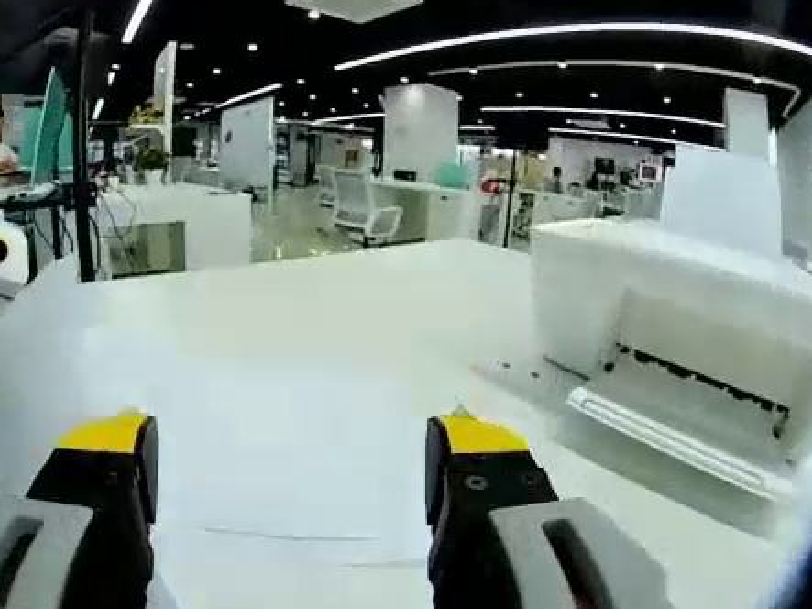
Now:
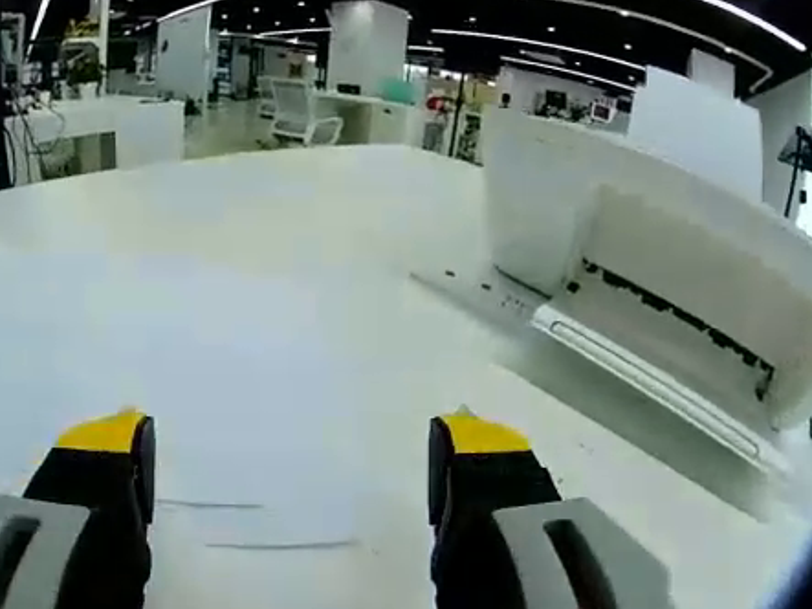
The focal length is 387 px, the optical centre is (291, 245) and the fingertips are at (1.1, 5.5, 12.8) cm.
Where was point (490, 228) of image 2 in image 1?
[537, 324]
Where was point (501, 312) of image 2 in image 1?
[547, 396]
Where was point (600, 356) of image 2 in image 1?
[622, 424]
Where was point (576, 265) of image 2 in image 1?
[610, 347]
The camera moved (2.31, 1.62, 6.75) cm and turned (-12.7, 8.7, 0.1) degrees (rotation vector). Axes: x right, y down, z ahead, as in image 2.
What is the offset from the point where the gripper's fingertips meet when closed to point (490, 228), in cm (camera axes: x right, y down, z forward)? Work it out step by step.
Match in image 1: (537, 324)
Lens distortion: too large to triangulate
Depth by eye ≈ 30.0 cm
Right of the camera ≈ 17.0 cm
Down from the camera ≈ -1.5 cm
From the fingertips = (right, down, depth) - fingertips = (17.0, -1.5, 30.0) - (1.1, 5.5, 12.8) = (15.9, -7.0, 17.2) cm
Is that point where the fingertips would close? no
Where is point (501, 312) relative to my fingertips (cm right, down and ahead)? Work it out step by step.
Match in image 1: (547, 396)
Lens distortion: too large to triangulate
Depth by eye ≈ 25.7 cm
Right of the camera ≈ 15.8 cm
Down from the camera ≈ 5.0 cm
From the fingertips = (right, down, depth) - fingertips = (15.8, 5.0, 25.7) - (1.1, 5.5, 12.8) = (14.7, -0.5, 12.9) cm
Is that point where the fingertips would close? no
